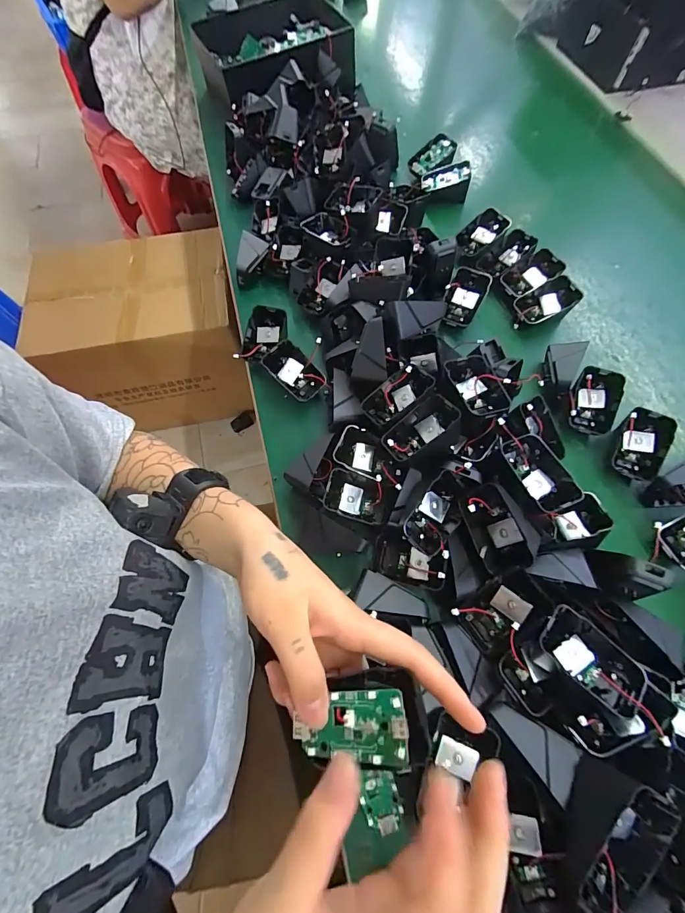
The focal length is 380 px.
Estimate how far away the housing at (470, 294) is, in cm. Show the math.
Opposite edges: (478, 270), (447, 325)
True size ≈ 7.6 cm
Size in the image = √((478 − 447)² + (325 − 270)²) = 63 px
Distance = focal length × true size ÷ size in the image = 380 × 7.6 ÷ 63 = 45.8 cm
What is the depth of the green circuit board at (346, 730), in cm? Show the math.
Opposite edges: (292, 729), (409, 730)
True size ≈ 6.2 cm
Size in the image = √((409 − 292)² + (730 − 729)²) = 117 px
Distance = focal length × true size ÷ size in the image = 380 × 6.2 ÷ 117 = 20.1 cm
